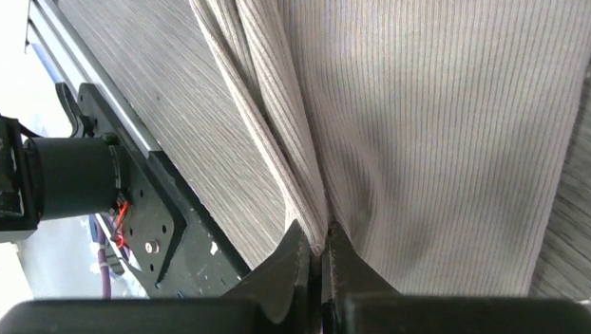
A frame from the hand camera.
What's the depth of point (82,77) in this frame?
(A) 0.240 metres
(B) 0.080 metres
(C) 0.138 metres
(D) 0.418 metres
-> (D) 0.418 metres
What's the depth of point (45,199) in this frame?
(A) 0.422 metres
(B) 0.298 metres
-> (B) 0.298 metres
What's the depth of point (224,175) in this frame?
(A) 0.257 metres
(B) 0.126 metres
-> (A) 0.257 metres
